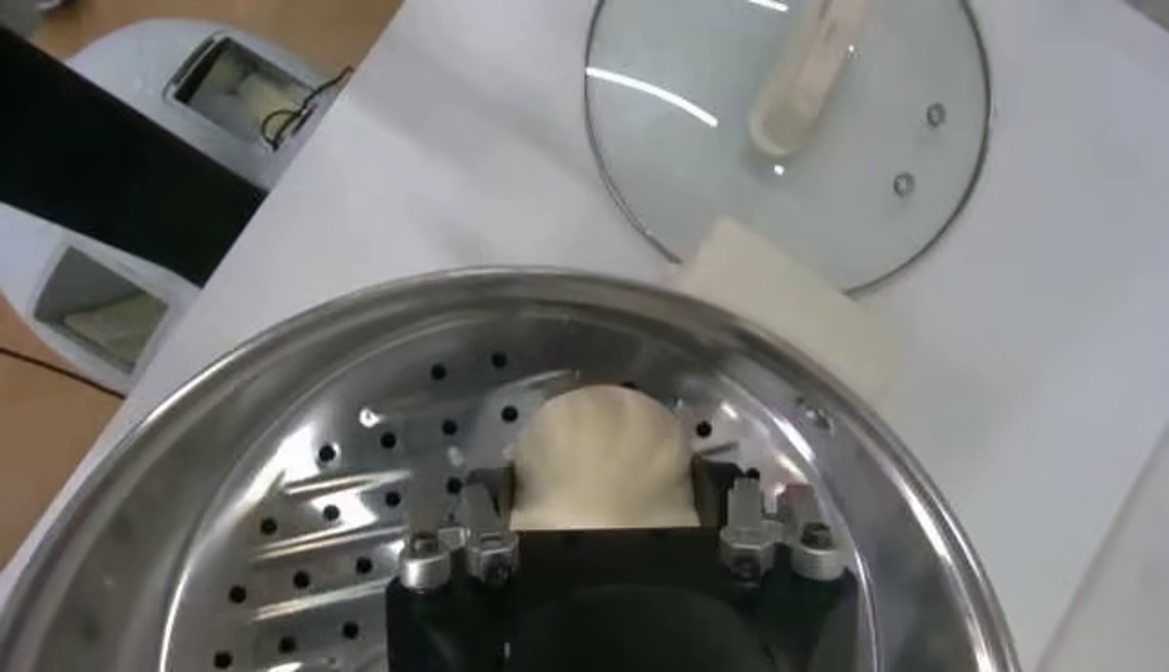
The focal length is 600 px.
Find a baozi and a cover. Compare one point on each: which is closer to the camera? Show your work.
Baozi: at (600, 448), depth ≈ 22.2 cm
Cover: at (695, 147), depth ≈ 40.7 cm
Compare the depths: 22.2 < 40.7
Closer to the camera: baozi
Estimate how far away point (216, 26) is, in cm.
93.2
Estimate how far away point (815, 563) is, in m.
0.147
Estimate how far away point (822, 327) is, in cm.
20.5
